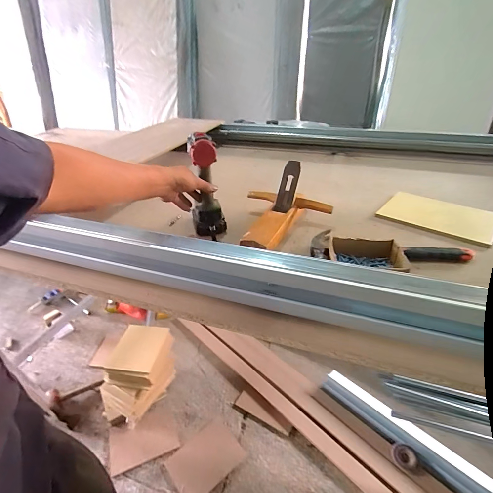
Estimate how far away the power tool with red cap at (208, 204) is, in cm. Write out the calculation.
Edge pixels: (198, 131), (213, 240)
True size across the view ≈ 25.5 cm
Size in the image = sqrt((213 - 198)^2 + (240 - 131)^2) = 110 px
Focal length ≈ 300 px
Depth = focal length * true size / size in the image = 300 * 25.5 / 110 = 69.5 cm
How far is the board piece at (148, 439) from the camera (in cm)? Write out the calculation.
Edge pixels: (108, 454), (177, 425)
True size across the view ≈ 30.1 cm
Size in the image = sqrt((177 - 108)^2 + (454 - 425)^2) = 75 px
Depth = focal length * true size / size in the image = 300 * 30.1 / 75 = 120.4 cm
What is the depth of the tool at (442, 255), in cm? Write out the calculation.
Edge pixels: (403, 254), (474, 256)
True size across the view ≈ 14.6 cm
Size in the image = sqrt((474 - 403)^2 + (256 - 254)^2) = 71 px
Depth = focal length * true size / size in the image = 300 * 14.6 / 71 = 61.7 cm
